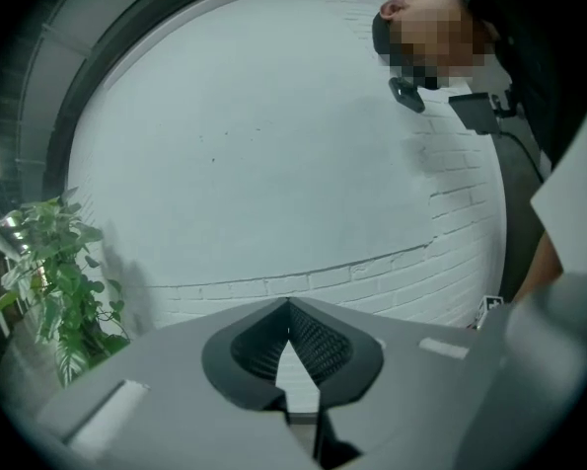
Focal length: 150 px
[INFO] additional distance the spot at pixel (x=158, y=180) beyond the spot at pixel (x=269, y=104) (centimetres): 8.2
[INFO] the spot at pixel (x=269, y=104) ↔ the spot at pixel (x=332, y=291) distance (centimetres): 57.4
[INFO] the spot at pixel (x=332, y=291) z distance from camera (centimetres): 41.4
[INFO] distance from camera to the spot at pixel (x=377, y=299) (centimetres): 40.4
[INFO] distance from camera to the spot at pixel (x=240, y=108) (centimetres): 34.6
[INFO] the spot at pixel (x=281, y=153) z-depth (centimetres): 36.0
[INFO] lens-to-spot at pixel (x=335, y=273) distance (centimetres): 40.3
